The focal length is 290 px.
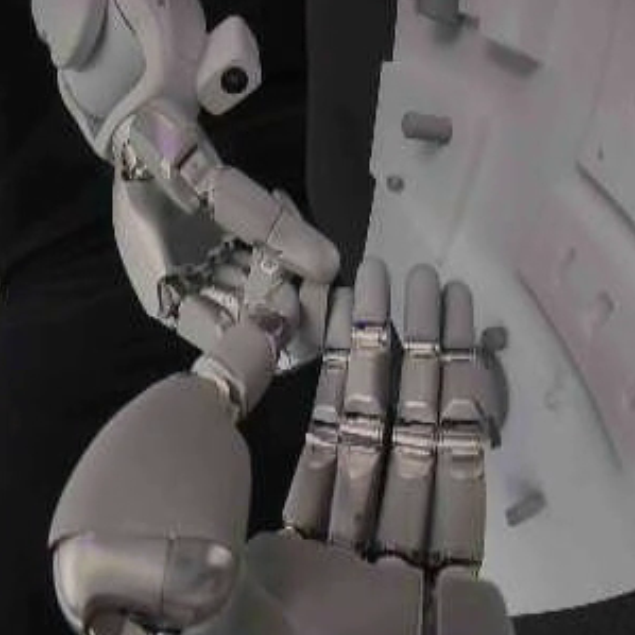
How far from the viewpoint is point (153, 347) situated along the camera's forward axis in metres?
0.879

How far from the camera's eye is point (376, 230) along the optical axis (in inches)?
15.04

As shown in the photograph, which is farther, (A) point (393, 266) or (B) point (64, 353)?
(B) point (64, 353)

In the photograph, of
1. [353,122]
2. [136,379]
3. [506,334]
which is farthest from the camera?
[136,379]

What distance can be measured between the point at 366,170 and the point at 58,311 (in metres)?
1.337

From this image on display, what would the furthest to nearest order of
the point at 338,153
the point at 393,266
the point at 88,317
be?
1. the point at 88,317
2. the point at 338,153
3. the point at 393,266

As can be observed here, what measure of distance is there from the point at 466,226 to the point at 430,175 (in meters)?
0.048

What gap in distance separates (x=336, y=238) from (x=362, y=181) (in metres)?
0.160

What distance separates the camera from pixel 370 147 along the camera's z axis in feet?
1.209

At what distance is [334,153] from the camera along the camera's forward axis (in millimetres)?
514

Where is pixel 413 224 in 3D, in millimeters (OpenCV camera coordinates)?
(97, -76, 284)

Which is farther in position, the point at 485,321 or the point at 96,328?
the point at 96,328

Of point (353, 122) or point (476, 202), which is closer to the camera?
point (476, 202)

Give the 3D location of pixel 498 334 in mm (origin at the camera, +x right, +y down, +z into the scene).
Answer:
(128, 6, 186)

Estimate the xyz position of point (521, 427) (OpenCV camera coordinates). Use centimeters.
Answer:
(14.4, 5.5, 17.0)

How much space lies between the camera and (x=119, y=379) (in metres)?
0.801

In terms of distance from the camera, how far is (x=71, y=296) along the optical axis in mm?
1009

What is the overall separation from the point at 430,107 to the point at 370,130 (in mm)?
158

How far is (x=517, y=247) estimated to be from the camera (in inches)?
6.58

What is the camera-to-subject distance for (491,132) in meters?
0.172

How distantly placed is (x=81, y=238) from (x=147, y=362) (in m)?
0.823

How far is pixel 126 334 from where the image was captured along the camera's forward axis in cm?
91.0
